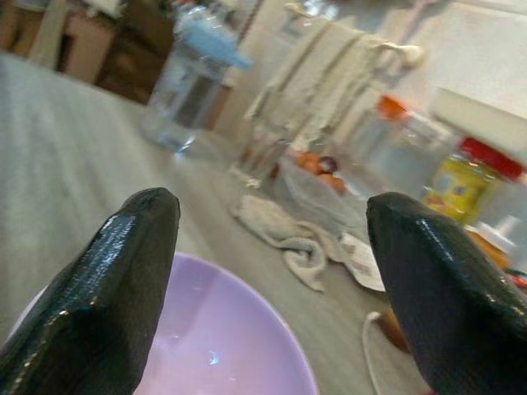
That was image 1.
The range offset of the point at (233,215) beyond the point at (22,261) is 20 centimeters.
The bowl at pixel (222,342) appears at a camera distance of 21 centimeters.
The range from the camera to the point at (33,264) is 22 centimeters.
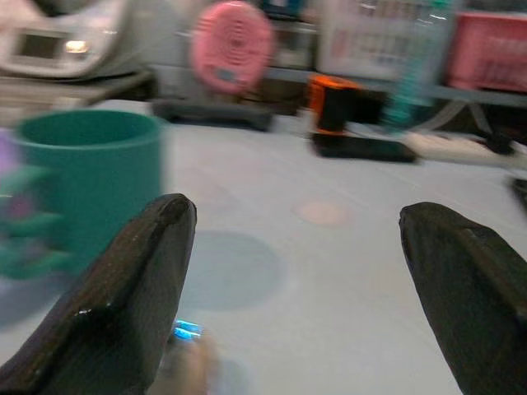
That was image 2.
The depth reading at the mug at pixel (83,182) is 16 centimeters.
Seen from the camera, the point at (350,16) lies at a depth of 56 centimeters.
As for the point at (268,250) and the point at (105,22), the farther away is the point at (105,22).
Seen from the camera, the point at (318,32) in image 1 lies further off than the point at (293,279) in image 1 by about 61 centimeters.
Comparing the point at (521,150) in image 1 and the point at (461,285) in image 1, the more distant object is the point at (521,150) in image 1.
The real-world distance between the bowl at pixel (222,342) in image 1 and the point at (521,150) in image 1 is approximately 47 centimeters.
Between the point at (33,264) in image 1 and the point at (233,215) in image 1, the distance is 23 centimeters.
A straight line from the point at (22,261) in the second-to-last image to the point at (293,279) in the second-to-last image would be 25 centimeters long.
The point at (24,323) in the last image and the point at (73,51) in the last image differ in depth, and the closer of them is the point at (24,323) in the last image.
